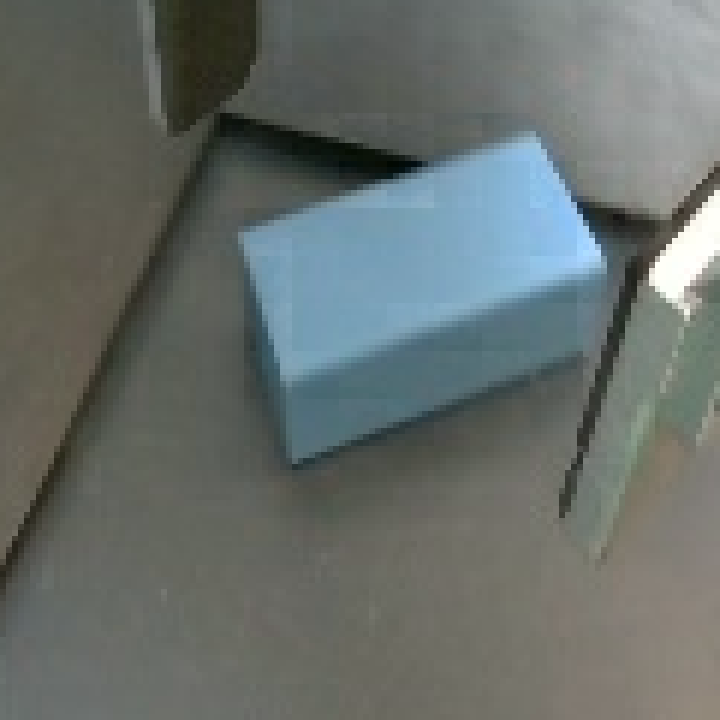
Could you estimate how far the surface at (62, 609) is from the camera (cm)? 25.4
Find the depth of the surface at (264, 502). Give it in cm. 27.3
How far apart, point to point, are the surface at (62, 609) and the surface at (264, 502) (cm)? 6.2
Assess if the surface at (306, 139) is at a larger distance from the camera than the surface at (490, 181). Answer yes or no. yes
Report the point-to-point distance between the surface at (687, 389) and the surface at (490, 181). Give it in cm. 18.3
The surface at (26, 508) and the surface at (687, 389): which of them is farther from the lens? surface at (26, 508)
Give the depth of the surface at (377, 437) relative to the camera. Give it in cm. 28.6
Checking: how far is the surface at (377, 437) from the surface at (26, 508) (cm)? 10.5
